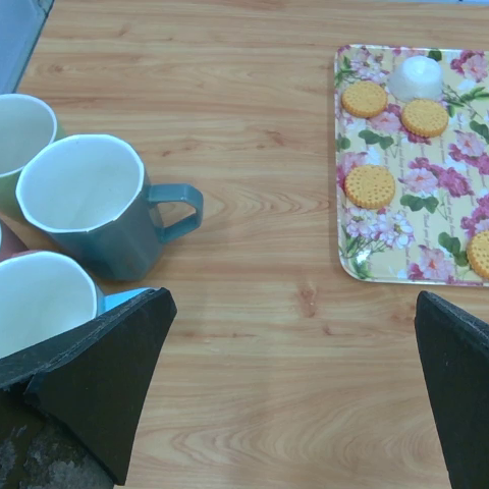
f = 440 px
Compared with panning left, does panning the camera right carry more or less chance of the white cake blocking the middle of the view?
more

If this picture were projected onto a screen, which side would the floral tray @ (x=474, y=177) be on for the audience in front: right or left?
right

Centered and lined up on top of the white cake, would the floral tray @ (x=474, y=177) extend past both ends of it?
yes

Which would need the smaller protective sleeve, the floral tray @ (x=474, y=177) or the white cake?
the white cake

Is the white cake neither left of the centre nor in the exact middle of the photo?
yes

